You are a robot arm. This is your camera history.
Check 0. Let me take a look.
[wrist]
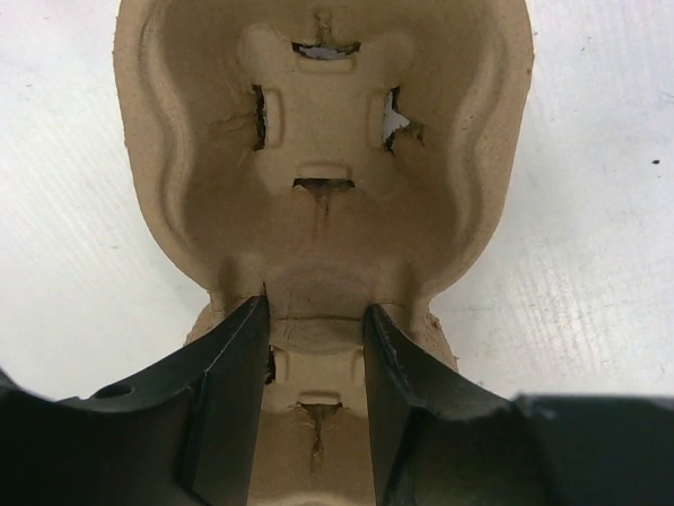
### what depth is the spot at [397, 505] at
approx. 0.075 m

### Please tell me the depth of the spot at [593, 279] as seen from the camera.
approx. 0.200 m

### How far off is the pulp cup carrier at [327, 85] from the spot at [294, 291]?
approx. 0.071 m

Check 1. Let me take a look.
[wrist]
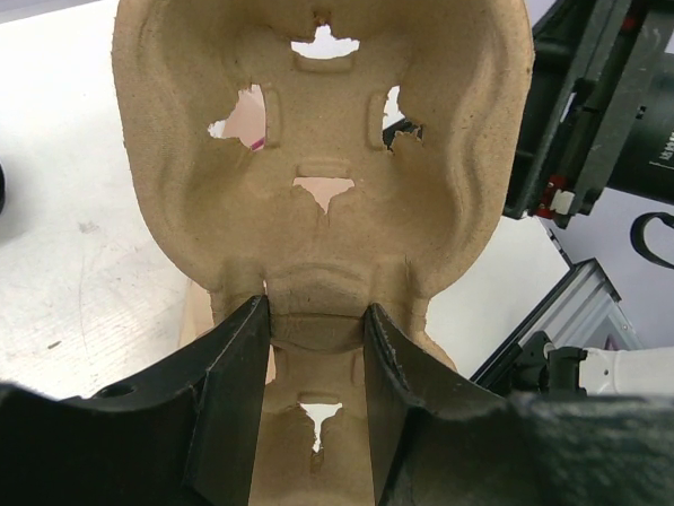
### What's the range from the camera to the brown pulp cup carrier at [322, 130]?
approx. 0.150 m

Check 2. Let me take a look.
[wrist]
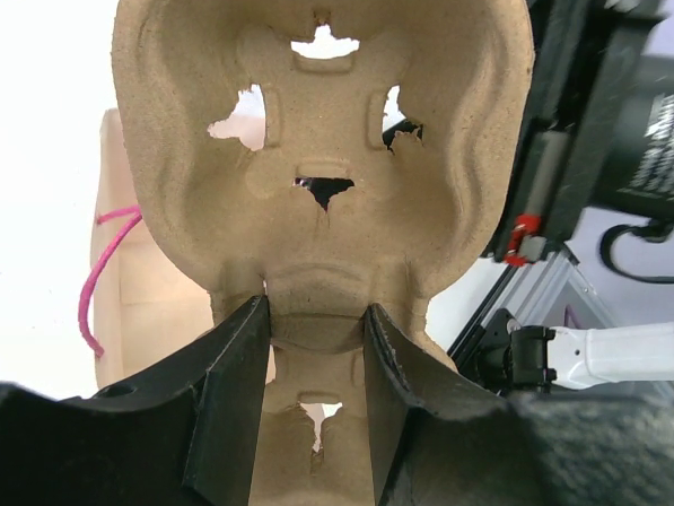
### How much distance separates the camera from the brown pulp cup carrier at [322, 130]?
approx. 0.147 m

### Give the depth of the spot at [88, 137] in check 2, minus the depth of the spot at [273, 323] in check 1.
0.360 m

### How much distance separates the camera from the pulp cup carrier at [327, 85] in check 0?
approx. 0.151 m

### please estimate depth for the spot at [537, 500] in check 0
approx. 0.031 m

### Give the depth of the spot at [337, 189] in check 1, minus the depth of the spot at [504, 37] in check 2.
0.047 m

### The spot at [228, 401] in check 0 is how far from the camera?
approx. 0.091 m

